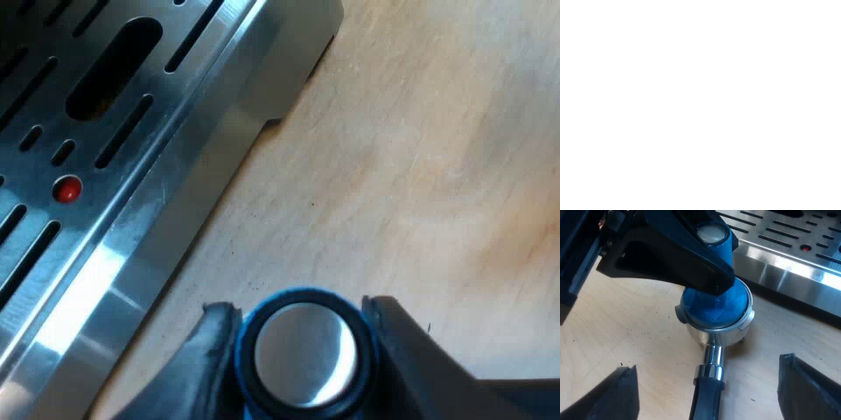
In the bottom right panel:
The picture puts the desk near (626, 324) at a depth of 299 mm.
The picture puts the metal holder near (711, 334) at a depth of 213 mm.
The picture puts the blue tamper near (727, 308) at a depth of 202 mm.
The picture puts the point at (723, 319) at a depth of 204 mm.
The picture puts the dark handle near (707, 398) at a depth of 204 mm.
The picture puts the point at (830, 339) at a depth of 264 mm.
